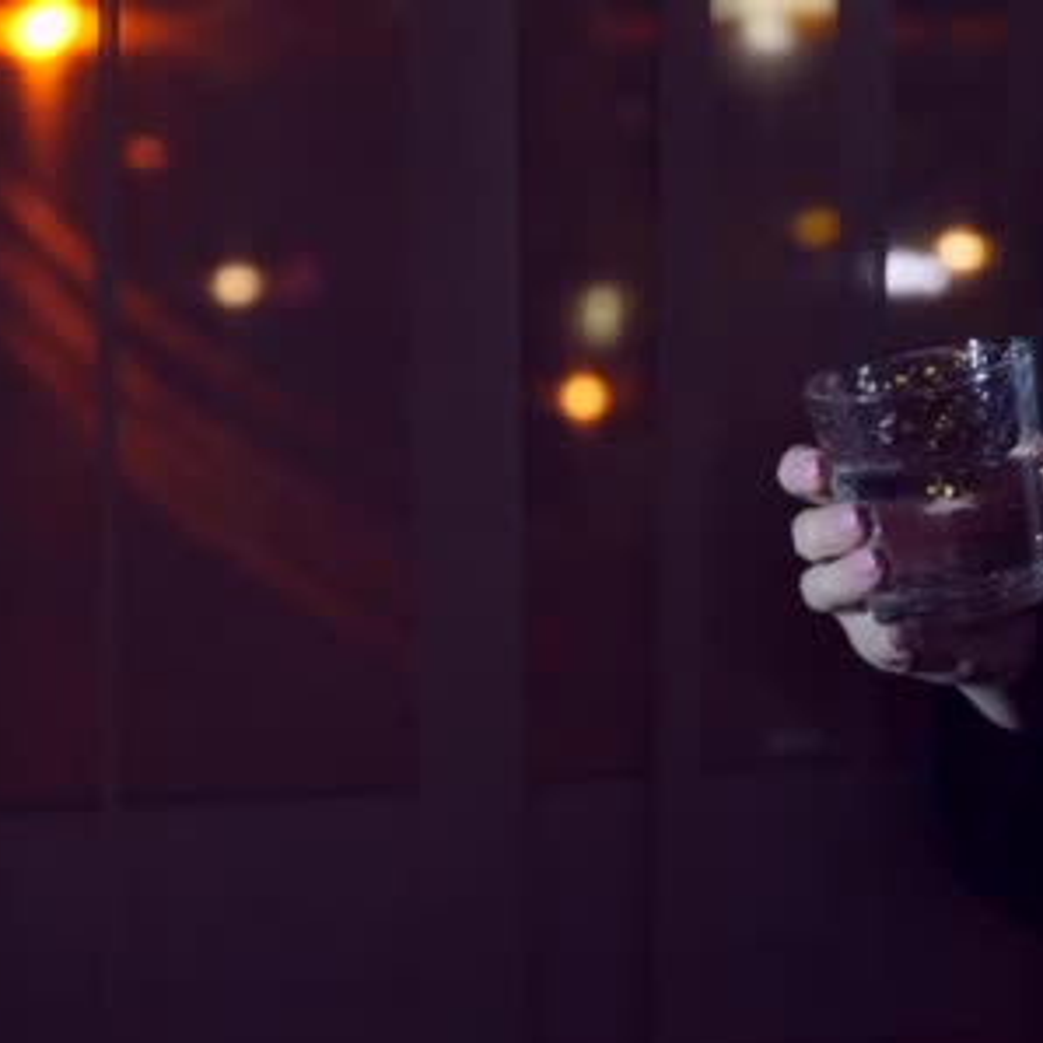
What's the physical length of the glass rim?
7.8 cm
